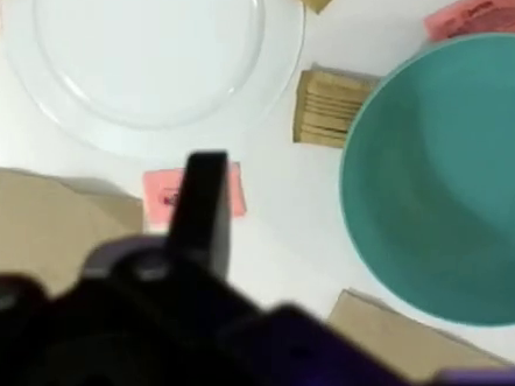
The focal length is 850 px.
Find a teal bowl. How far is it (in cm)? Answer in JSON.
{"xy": [500, 153], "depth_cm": 53.2}
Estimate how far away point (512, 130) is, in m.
0.53
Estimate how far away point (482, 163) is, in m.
0.53
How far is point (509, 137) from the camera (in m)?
0.53
